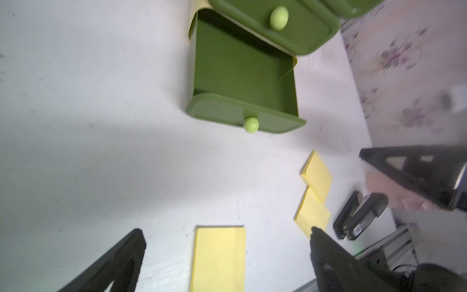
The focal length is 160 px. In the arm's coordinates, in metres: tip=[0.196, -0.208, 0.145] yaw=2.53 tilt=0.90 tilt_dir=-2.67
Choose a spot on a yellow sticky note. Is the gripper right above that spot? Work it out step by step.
Yellow sticky note: at (218, 273)
Where the gripper would land: (176, 215)
Error right in the picture ~ 0.058 m
Error up in the picture ~ -0.069 m
Picture right, in the arm's axes = (cos(yaw), sin(yaw)) = (cos(2.53), sin(2.53)) = (-0.819, 0.574)
Picture up, in the arm's axes = (-sin(yaw), cos(yaw)) = (-0.574, -0.819)
Move = error right * picture right + error up * picture up = 0.058 * (-0.819, 0.574) + (-0.069) * (-0.574, -0.819) = (-0.008, 0.090) m
Target = tip + move = (0.196, -0.208) + (-0.008, 0.090) = (0.188, -0.118) m
Length of the move = sqrt((-0.008)**2 + 0.090**2) = 0.090 m
Lined up (within 0.02 m)? 0.090 >= 0.02, so no
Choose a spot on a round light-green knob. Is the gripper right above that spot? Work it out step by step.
Round light-green knob: at (279, 15)
Where the gripper would land: (176, 215)
Error right in the picture ~ 0.078 m
Error up in the picture ~ 0.226 m
Picture right, in the arm's axes = (cos(yaw), sin(yaw)) = (cos(2.53), sin(2.53)) = (-0.819, 0.574)
Picture up, in the arm's axes = (-sin(yaw), cos(yaw)) = (-0.574, -0.819)
Move = error right * picture right + error up * picture up = 0.078 * (-0.819, 0.574) + 0.226 * (-0.574, -0.819) = (-0.194, -0.140) m
Target = tip + move = (0.196, -0.208) + (-0.194, -0.140) = (0.002, -0.348) m
Length of the move = sqrt((-0.194)**2 + (-0.140)**2) = 0.239 m
Lined up (within 0.02 m)? 0.239 >= 0.02, so no
